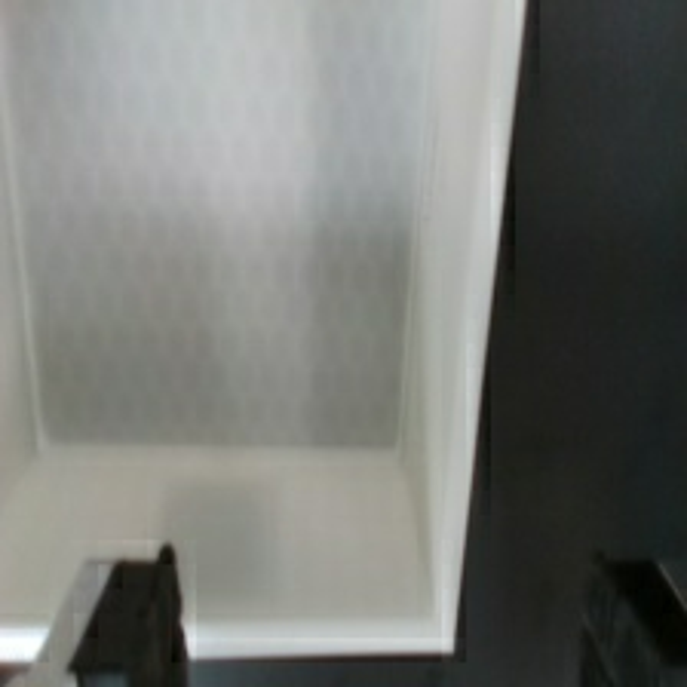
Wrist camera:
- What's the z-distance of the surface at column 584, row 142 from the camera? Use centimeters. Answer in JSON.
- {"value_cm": 12.7}
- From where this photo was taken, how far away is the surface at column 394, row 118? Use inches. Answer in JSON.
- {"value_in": 4.7}
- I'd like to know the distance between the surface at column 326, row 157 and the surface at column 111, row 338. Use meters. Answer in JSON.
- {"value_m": 0.061}
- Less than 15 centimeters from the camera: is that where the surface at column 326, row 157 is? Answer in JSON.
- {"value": true}
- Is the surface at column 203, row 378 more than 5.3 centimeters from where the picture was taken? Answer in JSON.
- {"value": true}
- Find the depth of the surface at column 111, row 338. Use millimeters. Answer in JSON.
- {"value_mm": 124}
